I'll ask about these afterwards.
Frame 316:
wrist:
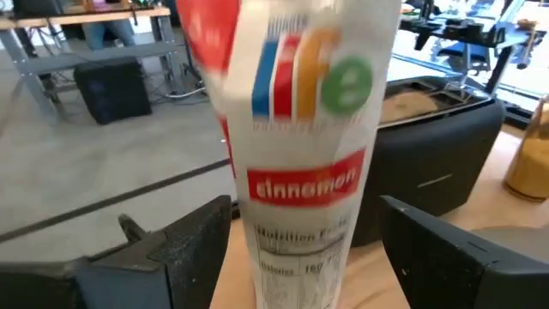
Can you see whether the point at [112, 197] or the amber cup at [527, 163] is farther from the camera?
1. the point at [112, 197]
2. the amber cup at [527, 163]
1. the point at [112, 197]
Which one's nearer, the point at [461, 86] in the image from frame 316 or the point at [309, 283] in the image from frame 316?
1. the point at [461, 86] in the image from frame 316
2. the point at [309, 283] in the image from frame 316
2. the point at [309, 283] in the image from frame 316
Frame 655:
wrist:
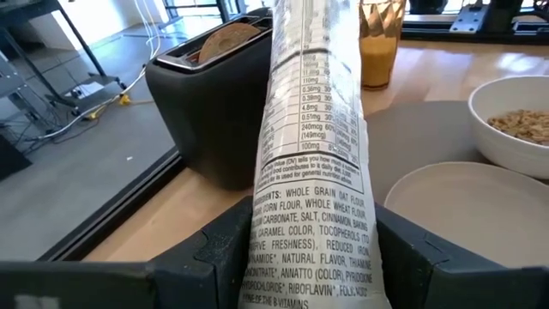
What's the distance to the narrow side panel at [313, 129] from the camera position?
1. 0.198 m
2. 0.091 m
2. 0.091 m
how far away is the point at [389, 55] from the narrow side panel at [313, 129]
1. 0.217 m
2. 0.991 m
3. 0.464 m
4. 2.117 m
3. 0.464 m
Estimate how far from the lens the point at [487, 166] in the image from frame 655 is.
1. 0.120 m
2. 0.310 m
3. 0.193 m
2. 0.310 m
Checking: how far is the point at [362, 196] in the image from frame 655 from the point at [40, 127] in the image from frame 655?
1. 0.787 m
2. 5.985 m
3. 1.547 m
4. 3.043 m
4. 3.043 m
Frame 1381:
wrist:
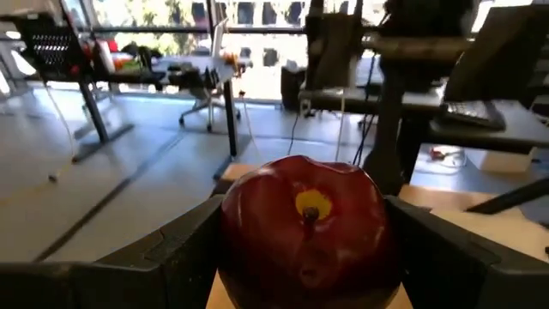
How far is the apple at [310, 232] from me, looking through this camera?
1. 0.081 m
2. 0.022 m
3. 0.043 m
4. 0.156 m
1. 0.081 m
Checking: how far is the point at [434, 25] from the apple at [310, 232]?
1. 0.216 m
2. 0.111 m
1. 0.216 m
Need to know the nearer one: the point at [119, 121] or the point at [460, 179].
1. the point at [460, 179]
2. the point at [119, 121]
1. the point at [460, 179]
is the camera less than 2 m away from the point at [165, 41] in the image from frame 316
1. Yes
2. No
2. No
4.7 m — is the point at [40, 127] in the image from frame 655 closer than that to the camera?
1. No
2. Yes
2. Yes
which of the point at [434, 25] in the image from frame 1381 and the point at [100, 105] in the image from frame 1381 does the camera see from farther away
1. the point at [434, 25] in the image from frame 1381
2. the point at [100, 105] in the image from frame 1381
2. the point at [100, 105] in the image from frame 1381
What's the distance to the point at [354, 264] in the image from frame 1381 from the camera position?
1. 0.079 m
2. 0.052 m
1. 0.079 m
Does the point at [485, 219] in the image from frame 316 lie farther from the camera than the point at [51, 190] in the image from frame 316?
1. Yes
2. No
2. No
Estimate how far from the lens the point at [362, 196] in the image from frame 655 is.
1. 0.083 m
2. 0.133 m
1. 0.083 m
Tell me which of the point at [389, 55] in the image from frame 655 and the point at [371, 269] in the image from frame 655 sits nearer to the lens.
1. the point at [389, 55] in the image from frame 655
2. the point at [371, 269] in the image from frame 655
2. the point at [371, 269] in the image from frame 655
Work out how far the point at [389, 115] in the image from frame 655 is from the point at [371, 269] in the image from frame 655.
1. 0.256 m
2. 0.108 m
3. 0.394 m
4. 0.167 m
3. 0.394 m
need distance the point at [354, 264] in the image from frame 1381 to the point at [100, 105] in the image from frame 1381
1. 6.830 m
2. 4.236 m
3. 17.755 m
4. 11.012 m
2. 4.236 m
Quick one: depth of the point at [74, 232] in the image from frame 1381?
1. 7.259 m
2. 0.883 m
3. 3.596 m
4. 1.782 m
4. 1.782 m
